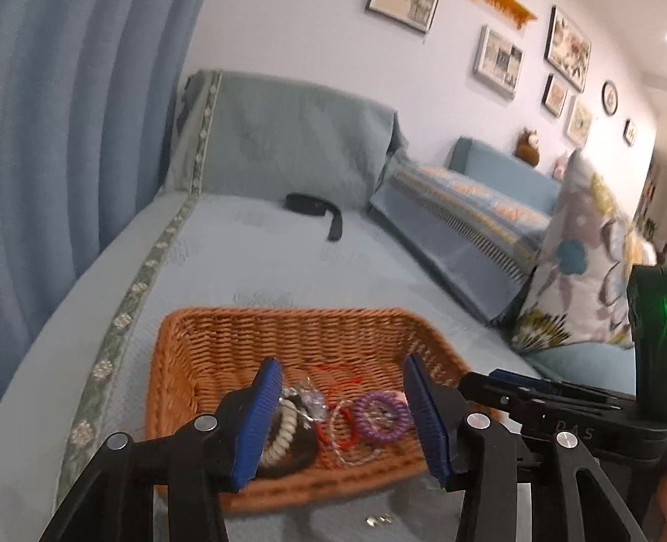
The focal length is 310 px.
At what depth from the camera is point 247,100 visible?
932 mm

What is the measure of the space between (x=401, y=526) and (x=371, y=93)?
136.6cm

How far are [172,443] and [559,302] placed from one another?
0.560m

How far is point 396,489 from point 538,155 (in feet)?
5.955

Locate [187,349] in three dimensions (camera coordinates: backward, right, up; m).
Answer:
(-0.265, -0.140, -0.073)

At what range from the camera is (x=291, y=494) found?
5.78 inches

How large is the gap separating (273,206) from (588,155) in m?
0.859

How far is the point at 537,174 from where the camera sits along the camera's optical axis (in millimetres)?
1392

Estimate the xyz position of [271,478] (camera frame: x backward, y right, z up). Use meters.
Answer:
(-0.175, -0.044, -0.142)

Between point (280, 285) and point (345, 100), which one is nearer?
point (280, 285)

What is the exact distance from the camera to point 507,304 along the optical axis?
53.7cm

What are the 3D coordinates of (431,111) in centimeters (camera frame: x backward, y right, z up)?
(-124.7, 44.6, 74.2)

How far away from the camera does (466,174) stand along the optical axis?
1298mm

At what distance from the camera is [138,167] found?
0.692 meters

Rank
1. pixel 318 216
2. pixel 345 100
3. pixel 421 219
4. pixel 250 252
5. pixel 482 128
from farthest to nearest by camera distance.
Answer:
pixel 482 128 → pixel 345 100 → pixel 318 216 → pixel 421 219 → pixel 250 252

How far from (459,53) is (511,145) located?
0.600 m

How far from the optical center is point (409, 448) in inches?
9.72

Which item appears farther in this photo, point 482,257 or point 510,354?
point 482,257

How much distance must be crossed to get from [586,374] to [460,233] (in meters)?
0.445

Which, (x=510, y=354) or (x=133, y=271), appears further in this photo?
(x=510, y=354)

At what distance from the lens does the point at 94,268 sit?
430 mm

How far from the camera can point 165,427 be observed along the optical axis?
165mm

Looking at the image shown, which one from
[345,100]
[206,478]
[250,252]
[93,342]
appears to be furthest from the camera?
[345,100]
